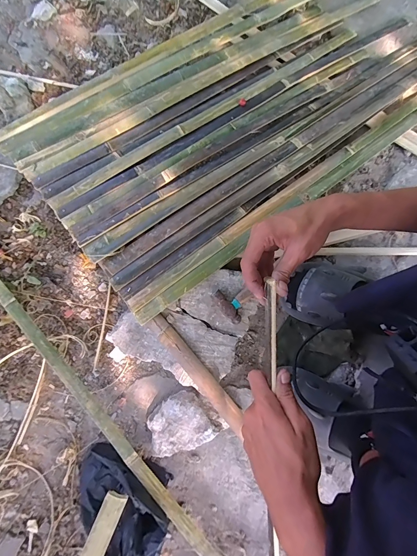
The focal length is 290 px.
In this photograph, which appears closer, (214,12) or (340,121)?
(340,121)

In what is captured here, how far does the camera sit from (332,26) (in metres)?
0.723

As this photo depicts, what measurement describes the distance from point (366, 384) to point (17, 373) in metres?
0.758

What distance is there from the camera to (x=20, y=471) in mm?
625

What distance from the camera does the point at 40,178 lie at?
640 mm

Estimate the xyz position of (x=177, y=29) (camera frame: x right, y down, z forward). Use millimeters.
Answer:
(-86, -693, 767)

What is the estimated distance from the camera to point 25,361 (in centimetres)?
65.0

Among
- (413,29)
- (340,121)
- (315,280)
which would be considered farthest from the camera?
(413,29)

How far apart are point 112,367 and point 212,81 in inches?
28.30

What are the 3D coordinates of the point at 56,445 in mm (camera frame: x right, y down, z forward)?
(-321, 353, 642)

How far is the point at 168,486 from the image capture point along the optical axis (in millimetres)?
631

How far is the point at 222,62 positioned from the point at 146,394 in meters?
0.817

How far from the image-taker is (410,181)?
2.209 feet

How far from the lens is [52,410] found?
2.110ft

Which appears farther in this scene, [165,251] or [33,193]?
[33,193]

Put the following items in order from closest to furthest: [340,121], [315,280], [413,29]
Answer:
[315,280] → [340,121] → [413,29]

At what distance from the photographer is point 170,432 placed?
0.590 meters

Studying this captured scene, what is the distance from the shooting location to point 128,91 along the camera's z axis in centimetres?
68.2

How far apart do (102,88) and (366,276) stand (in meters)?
0.767

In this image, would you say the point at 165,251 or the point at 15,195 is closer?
the point at 165,251

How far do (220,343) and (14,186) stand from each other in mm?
596

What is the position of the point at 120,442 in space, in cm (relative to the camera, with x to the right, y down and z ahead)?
(-17.0, 31.9, 58.4)

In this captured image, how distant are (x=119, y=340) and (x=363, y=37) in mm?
999
